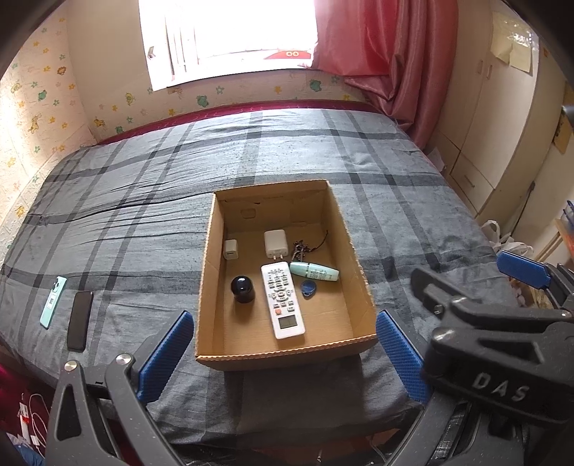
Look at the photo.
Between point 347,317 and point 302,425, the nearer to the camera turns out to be point 302,425.
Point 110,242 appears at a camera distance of 474 mm.
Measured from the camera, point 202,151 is 713 mm away.
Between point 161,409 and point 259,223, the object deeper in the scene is point 259,223.
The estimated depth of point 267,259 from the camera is 431 mm.
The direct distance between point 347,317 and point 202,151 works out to 717 mm.
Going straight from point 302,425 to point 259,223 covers 387 mm.
